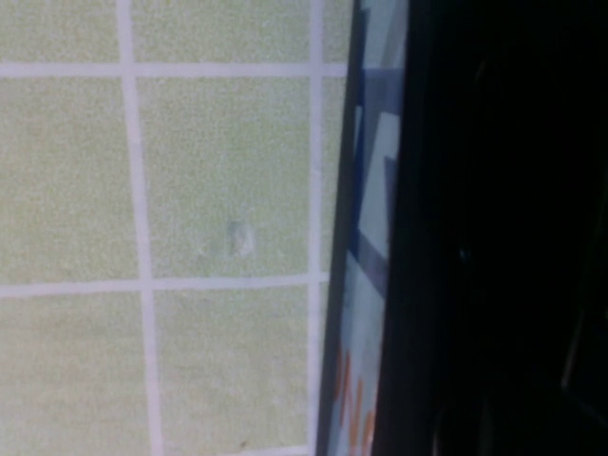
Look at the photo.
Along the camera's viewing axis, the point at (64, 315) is 13.0 cm out.
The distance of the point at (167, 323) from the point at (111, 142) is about 4.2 cm.
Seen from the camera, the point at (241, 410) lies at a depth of 14.2 cm.
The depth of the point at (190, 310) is 13.3 cm.
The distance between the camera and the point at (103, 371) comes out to 13.5 cm.
